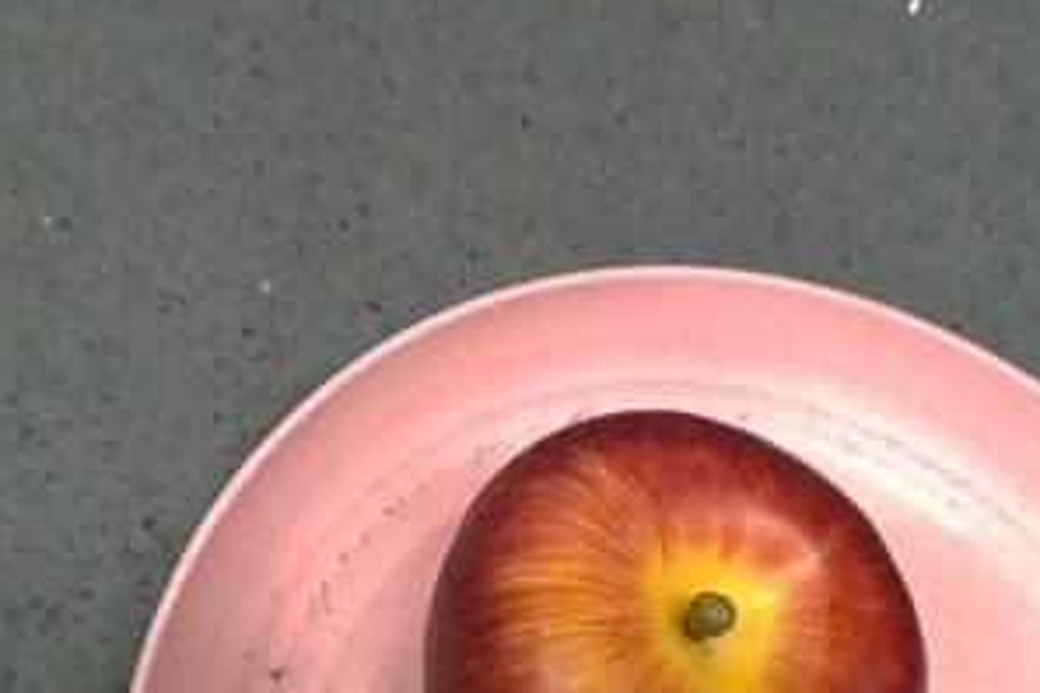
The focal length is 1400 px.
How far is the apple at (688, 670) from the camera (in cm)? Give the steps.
Real span: about 7.5 cm
Endpoints: (425, 670), (926, 670)
Span in pixels = 926 - 425 = 501 px
Depth = focal length * real span / span in pixels = 1400 * 7.5 / 501 = 21.0 cm
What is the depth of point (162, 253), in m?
0.322
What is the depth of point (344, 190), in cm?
33.7
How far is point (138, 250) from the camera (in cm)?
32.2
